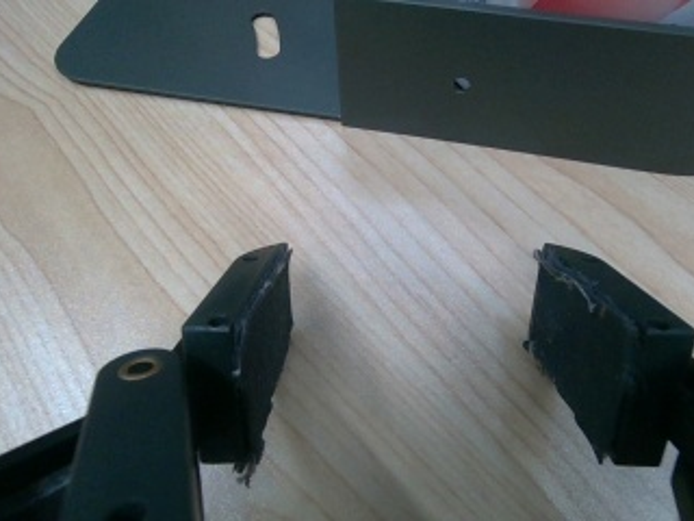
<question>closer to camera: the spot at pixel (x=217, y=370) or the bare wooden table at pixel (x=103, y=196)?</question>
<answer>Going with the spot at pixel (x=217, y=370).</answer>
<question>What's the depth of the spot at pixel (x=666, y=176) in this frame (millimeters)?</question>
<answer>The depth is 127mm.</answer>
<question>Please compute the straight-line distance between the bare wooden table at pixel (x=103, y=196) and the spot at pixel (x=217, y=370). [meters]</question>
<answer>Estimated: 0.090m.</answer>
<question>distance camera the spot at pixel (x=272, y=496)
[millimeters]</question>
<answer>Roughly 93mm from the viewpoint.</answer>
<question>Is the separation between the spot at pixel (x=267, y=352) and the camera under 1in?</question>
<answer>No</answer>
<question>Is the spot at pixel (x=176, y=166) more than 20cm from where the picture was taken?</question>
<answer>No</answer>
